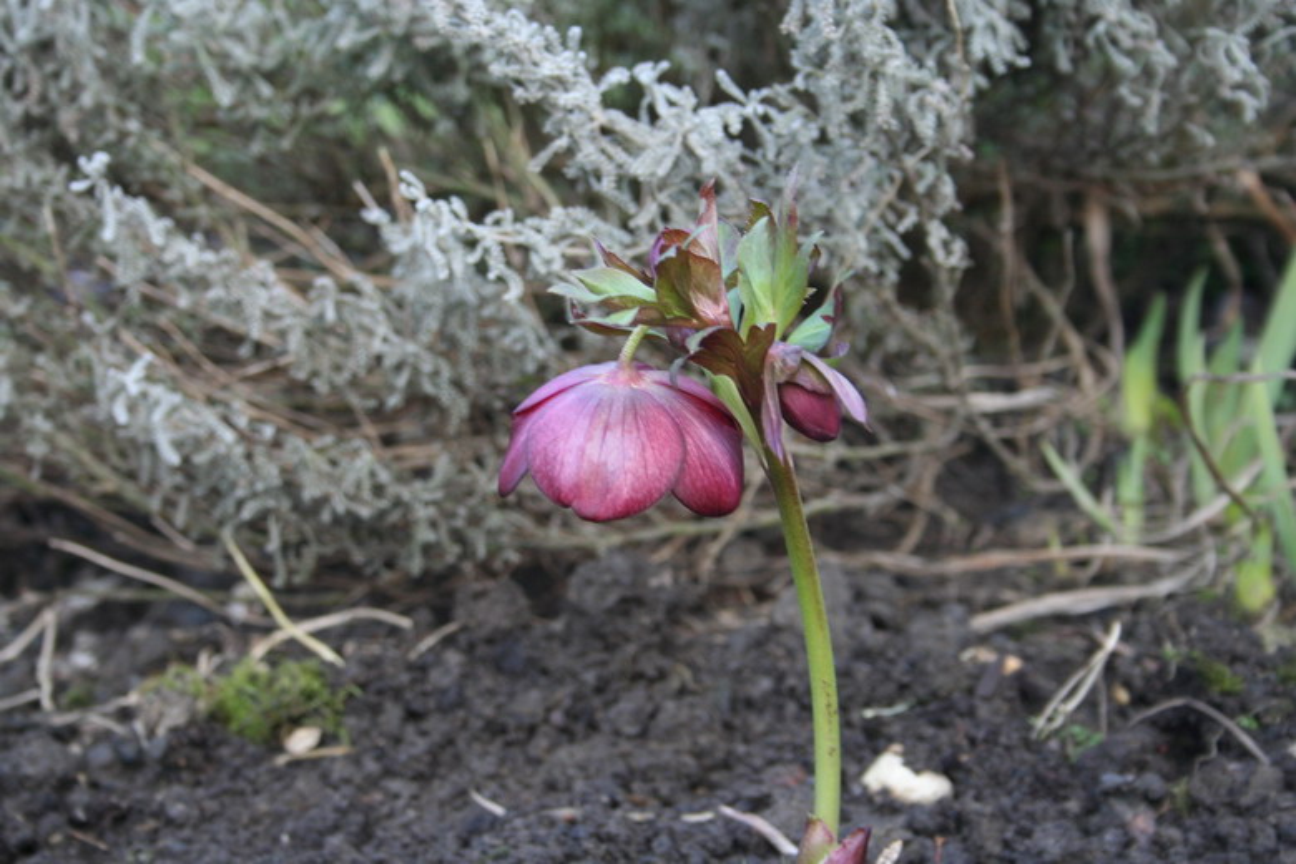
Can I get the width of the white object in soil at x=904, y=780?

1.5 cm

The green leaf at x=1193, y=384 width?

0.9 cm

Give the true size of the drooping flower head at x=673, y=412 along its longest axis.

8.9 cm

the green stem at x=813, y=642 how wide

0.6 cm

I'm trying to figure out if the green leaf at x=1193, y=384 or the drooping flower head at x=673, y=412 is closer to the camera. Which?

The drooping flower head

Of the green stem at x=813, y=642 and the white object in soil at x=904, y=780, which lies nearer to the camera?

The green stem

